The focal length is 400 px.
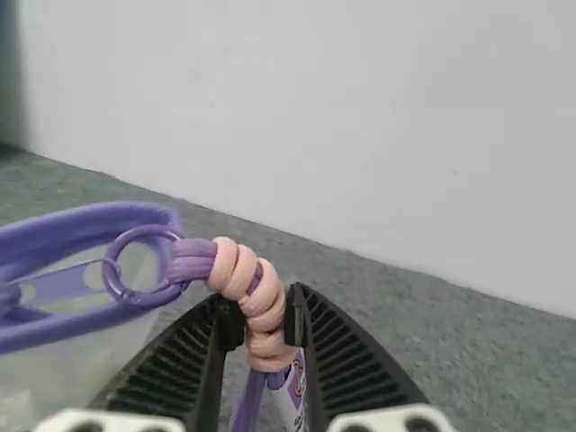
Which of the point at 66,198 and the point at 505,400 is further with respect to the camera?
the point at 66,198

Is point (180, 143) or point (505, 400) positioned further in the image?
point (180, 143)

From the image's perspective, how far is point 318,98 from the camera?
0.424 metres

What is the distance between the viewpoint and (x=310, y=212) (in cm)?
48.2

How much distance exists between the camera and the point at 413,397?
0.264 ft

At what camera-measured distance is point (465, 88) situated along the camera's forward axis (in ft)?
1.298

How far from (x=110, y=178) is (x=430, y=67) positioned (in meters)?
0.392

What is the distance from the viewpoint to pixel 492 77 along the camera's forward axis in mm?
387

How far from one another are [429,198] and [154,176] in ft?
1.071

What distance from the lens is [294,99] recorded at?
0.429m

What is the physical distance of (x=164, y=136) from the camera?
473mm

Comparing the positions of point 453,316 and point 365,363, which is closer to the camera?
point 365,363

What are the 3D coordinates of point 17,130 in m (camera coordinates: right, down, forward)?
(-0.346, -0.107, 0.504)

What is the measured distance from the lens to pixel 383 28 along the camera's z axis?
38.5 cm

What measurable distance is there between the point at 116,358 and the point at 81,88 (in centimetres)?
31.9

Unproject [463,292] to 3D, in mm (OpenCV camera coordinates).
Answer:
(191, 88, 468)

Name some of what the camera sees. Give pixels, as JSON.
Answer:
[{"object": "pink-wrapped pull cord", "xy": [247, 292]}]

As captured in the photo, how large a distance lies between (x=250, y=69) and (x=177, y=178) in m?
0.160
